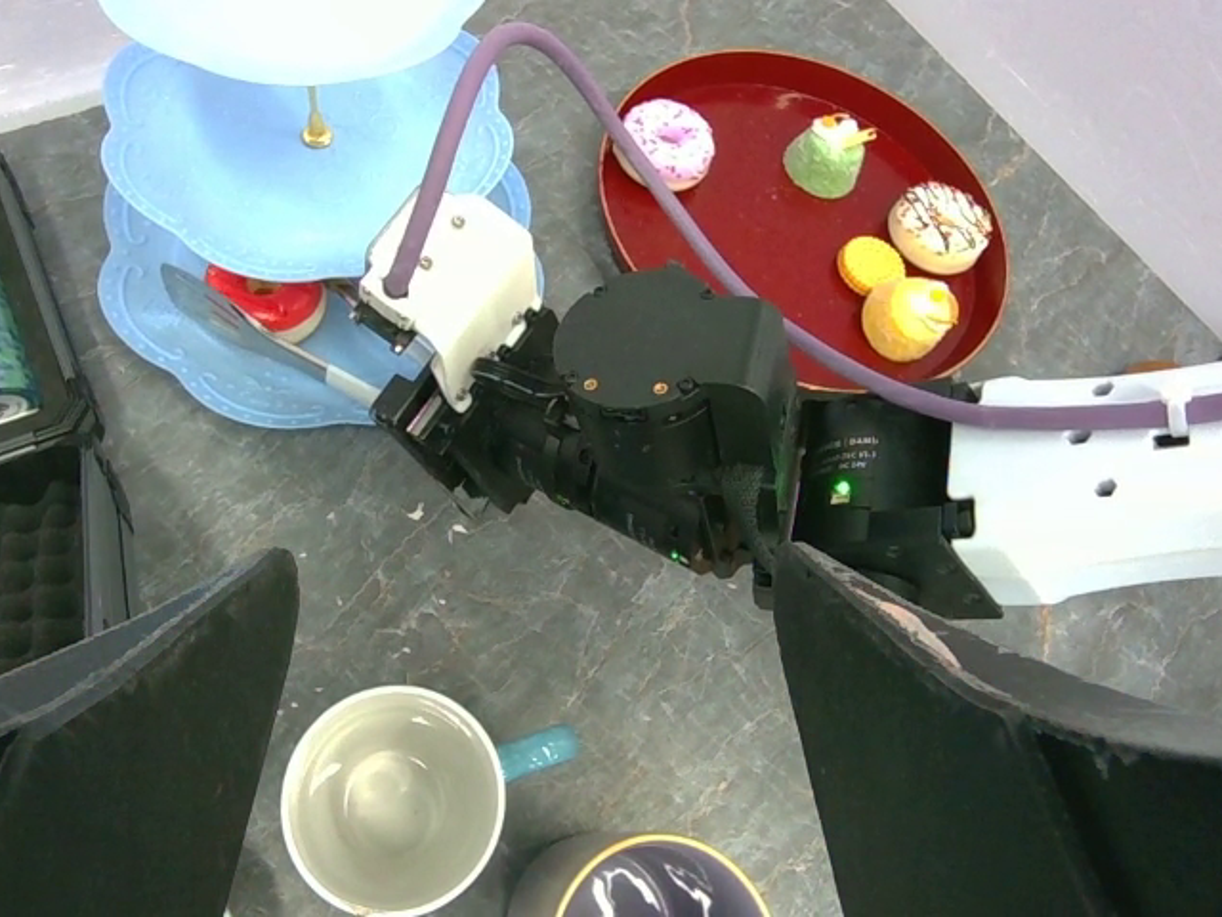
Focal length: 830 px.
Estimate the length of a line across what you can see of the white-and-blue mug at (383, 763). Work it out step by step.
Physical size ≈ 8.2 cm
Opposite edges: (323, 715), (493, 851)
Size in the image = sqrt((493 - 323)^2 + (851 - 715)^2) = 218 px
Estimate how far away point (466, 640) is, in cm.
43.6
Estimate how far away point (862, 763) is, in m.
0.11
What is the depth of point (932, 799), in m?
0.09
